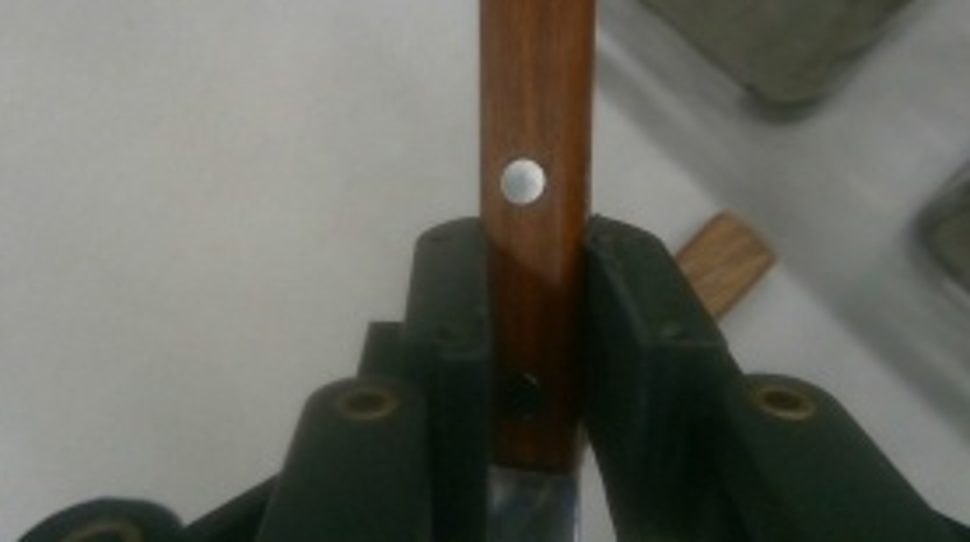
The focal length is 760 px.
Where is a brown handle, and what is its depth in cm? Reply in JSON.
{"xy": [541, 19], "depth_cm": 8.0}
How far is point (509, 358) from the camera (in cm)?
8.6
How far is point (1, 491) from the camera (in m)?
0.17
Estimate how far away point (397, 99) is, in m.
0.19
